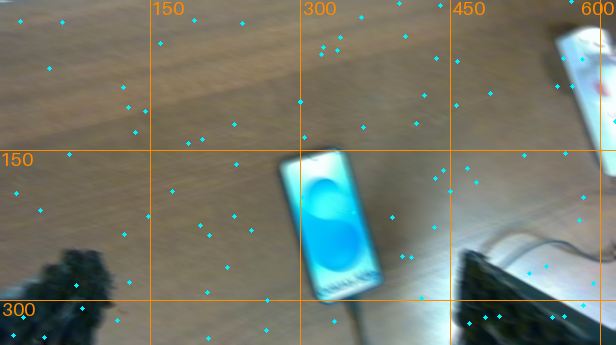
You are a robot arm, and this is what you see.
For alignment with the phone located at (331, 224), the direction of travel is right.
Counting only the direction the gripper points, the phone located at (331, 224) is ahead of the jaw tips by 10.2 inches.
